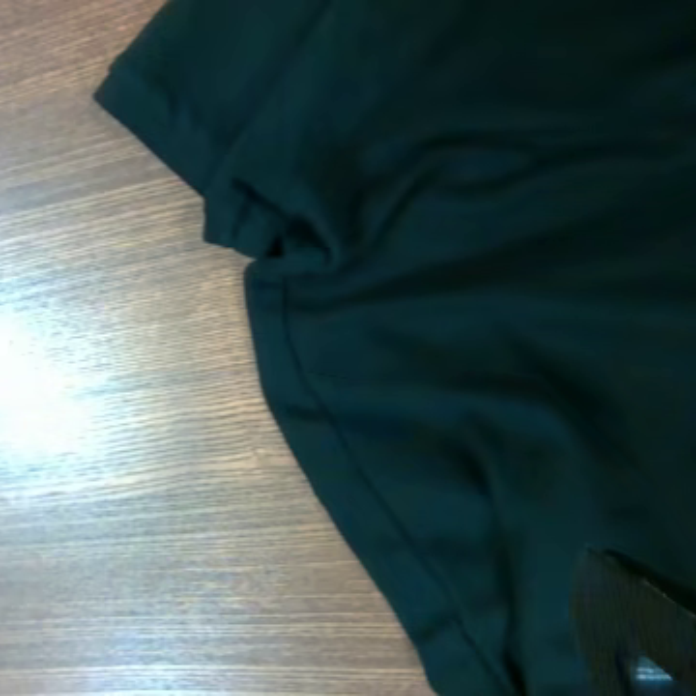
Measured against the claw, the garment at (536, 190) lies right.
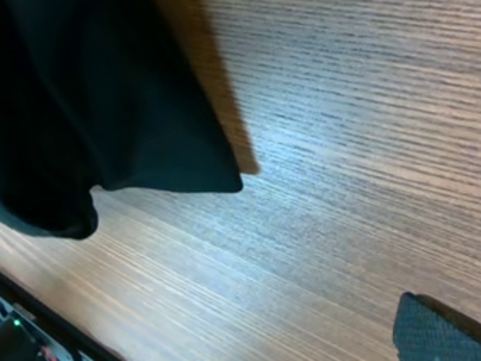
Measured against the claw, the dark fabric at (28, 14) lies left.
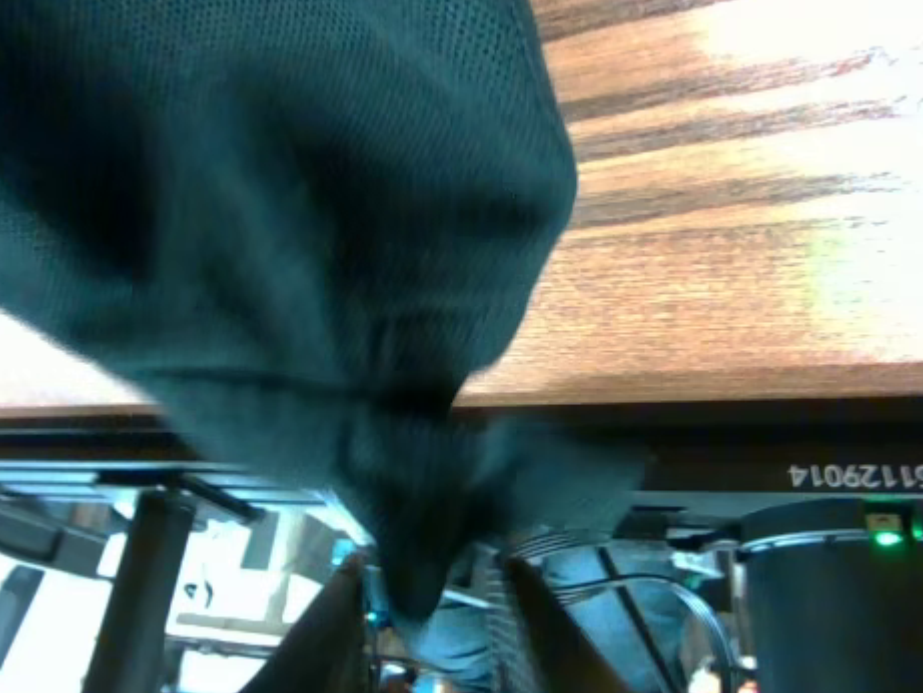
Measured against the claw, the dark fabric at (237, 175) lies left.
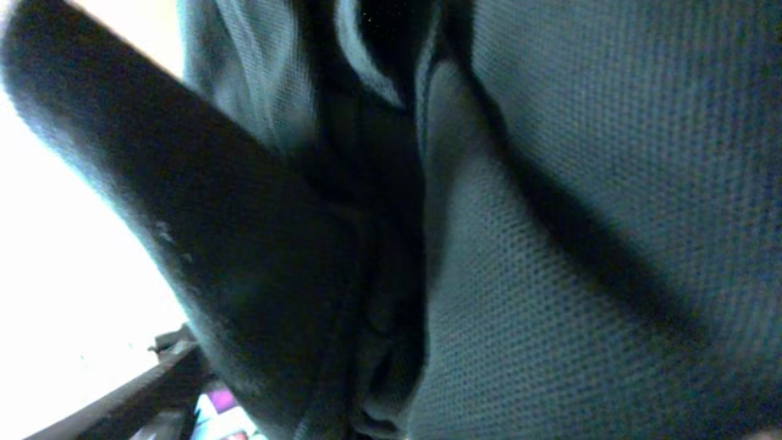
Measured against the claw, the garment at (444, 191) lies right.
